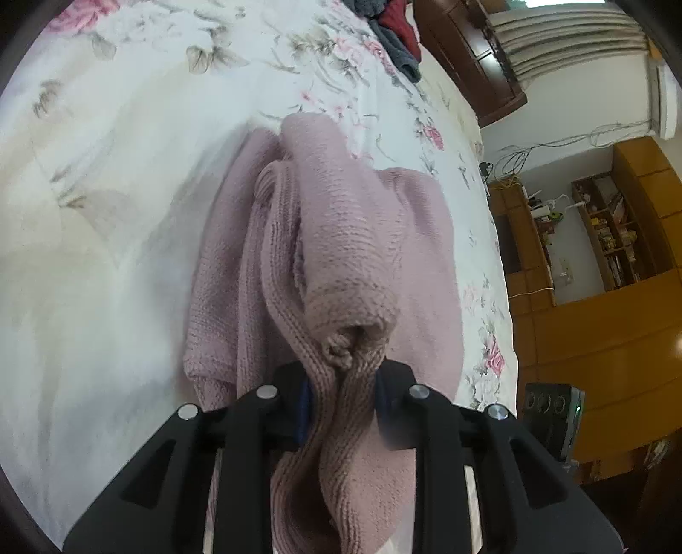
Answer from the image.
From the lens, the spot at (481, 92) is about 113cm away.
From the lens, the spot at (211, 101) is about 13cm away.
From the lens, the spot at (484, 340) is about 45cm away.
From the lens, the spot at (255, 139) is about 14cm away.
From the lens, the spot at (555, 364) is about 124cm away.
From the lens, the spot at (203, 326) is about 10cm away.
